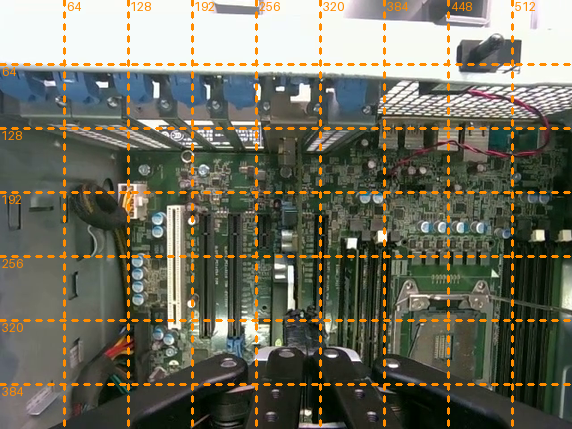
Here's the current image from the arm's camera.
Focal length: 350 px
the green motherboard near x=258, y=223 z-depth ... 252 millimetres.
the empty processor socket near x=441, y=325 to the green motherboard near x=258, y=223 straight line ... 157 millimetres.
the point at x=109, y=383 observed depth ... 215 millimetres.
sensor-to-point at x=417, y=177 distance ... 254 millimetres.
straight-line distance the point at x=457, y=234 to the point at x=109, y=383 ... 256 millimetres.
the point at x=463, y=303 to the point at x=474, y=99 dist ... 155 millimetres.
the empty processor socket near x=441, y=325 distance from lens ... 262 millimetres.
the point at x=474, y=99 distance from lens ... 177 millimetres.
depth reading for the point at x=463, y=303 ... 262 millimetres.
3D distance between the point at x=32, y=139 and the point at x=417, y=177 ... 232 millimetres.
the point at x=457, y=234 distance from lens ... 259 millimetres.
